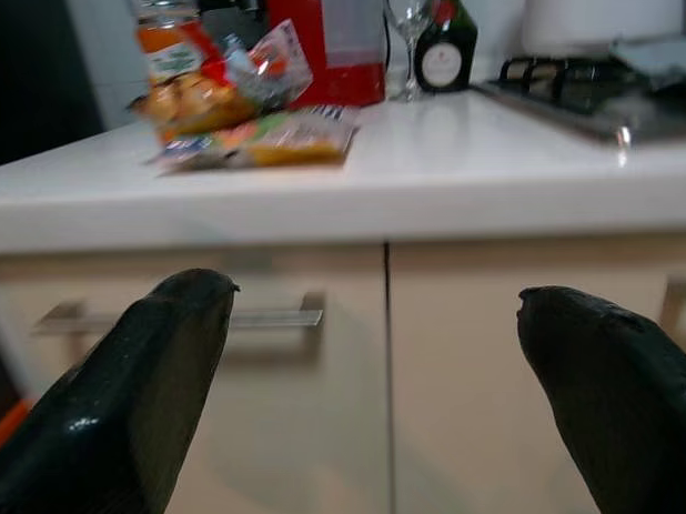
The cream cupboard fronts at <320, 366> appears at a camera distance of 343 millimeters.
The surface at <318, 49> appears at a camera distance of 550 millimeters.
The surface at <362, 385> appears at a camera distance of 350 millimeters.
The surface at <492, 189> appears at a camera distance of 258 millimeters.
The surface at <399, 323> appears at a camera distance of 322 millimeters.
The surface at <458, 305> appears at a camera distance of 313 millimeters.
